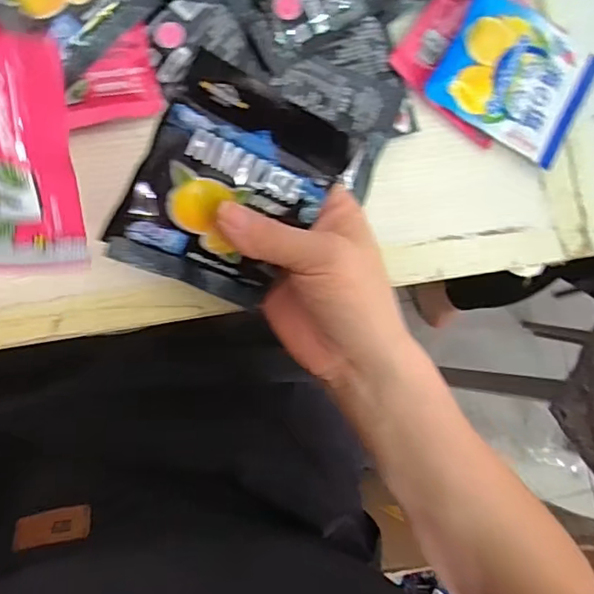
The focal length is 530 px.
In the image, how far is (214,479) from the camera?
36.9 cm

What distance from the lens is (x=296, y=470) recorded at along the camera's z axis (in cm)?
40.5

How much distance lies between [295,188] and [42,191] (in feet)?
0.400

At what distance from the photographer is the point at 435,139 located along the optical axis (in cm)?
35.8

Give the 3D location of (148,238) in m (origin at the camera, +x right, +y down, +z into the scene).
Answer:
(-0.073, -0.029, 0.255)

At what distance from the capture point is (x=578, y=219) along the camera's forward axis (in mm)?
383

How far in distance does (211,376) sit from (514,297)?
66.0cm

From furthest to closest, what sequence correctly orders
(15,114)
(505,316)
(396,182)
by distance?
(505,316) > (396,182) > (15,114)

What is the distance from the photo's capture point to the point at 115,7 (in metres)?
0.293

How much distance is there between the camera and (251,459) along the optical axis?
0.385 m

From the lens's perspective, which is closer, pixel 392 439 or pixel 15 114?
pixel 15 114

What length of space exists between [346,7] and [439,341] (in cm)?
95.6

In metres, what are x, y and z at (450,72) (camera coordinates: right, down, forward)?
(0.099, -0.147, 0.355)

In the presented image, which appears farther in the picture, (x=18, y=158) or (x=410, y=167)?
(x=410, y=167)

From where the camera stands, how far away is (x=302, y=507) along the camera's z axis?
15.90 inches

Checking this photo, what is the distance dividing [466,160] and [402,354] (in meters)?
0.166

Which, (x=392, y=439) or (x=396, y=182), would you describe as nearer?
(x=392, y=439)

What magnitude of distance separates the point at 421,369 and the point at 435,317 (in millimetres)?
807

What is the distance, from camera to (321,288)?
0.248 m

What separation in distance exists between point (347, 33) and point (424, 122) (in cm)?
7.5

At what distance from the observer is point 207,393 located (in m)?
0.373

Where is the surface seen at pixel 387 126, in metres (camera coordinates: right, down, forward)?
(0.056, -0.108, 0.342)

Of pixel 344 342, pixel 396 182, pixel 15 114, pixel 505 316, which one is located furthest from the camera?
pixel 505 316
